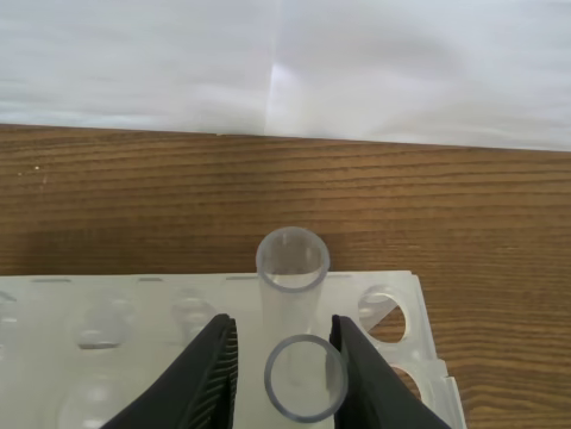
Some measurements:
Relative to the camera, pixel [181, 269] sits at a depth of 223 millimetres.
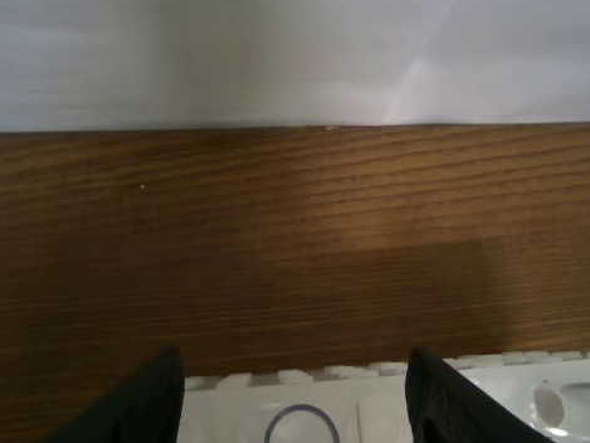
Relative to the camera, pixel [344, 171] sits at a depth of 252 millimetres.
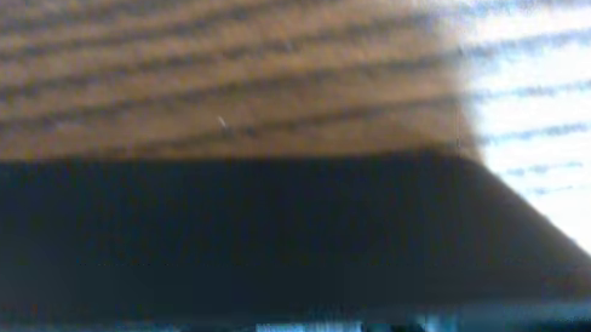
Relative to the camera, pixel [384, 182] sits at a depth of 81 millimetres.
